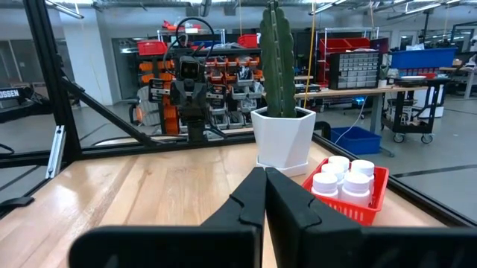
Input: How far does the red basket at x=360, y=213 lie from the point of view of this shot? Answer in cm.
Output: From the viewpoint of this photo, the red basket at x=360, y=213 is 32.7 centimeters away.
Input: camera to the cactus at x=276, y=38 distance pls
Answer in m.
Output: In camera coordinates, the cactus at x=276, y=38 has a depth of 0.478 meters.
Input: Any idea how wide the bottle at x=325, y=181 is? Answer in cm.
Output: The physical width of the bottle at x=325, y=181 comes out to 3.4 centimeters.
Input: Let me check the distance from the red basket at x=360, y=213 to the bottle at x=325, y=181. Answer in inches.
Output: distance from the red basket at x=360, y=213 to the bottle at x=325, y=181 is roughly 2.4 inches
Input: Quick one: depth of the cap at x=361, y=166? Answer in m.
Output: The depth of the cap at x=361, y=166 is 0.404 meters.
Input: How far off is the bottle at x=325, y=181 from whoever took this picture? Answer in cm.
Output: From where the picture was taken, the bottle at x=325, y=181 is about 36.0 centimeters away.
